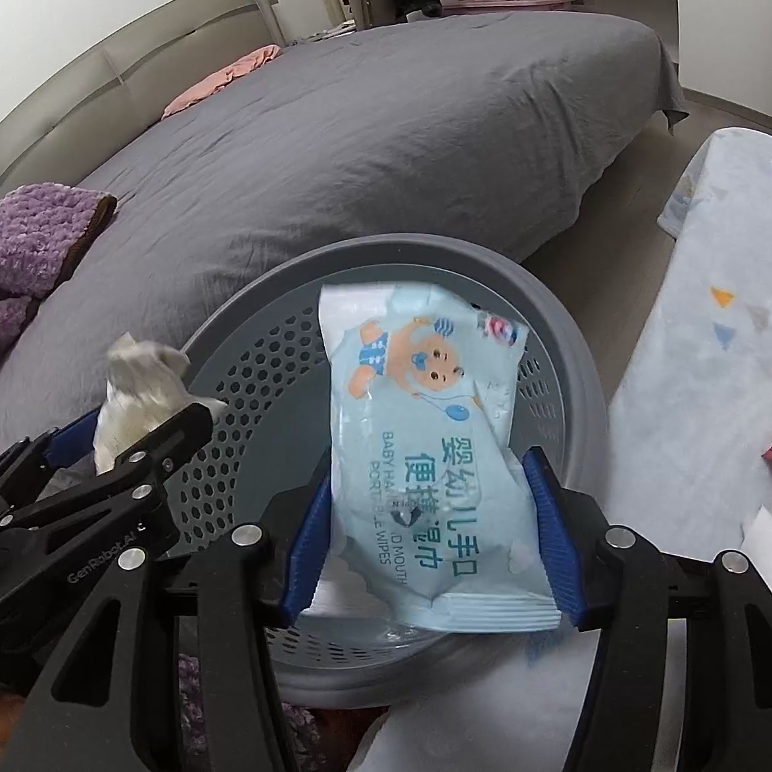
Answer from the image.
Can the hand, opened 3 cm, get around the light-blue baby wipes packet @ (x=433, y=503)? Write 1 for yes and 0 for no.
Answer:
0
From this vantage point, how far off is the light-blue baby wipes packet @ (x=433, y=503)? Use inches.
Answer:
4 in
